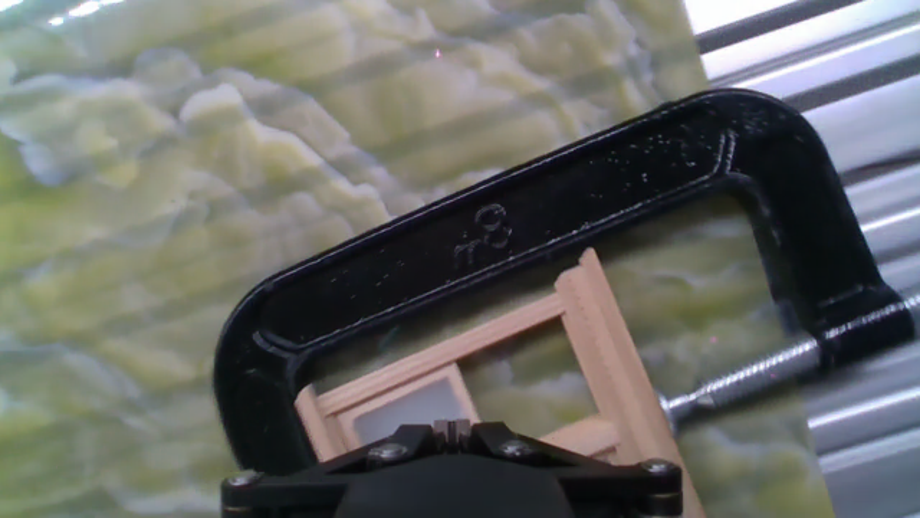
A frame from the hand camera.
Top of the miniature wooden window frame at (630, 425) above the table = 3.1 centimeters
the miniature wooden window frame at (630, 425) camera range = 28.8 centimeters
